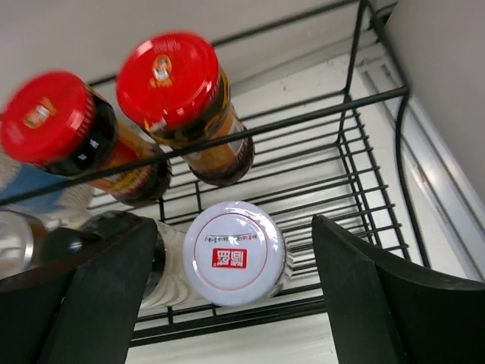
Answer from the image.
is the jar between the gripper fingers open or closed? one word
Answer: closed
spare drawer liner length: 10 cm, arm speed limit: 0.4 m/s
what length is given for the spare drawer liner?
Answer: 10 cm
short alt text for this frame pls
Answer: Gripper over jars in a black wire rack
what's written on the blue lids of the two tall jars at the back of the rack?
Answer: those lids are red, with a gold mark
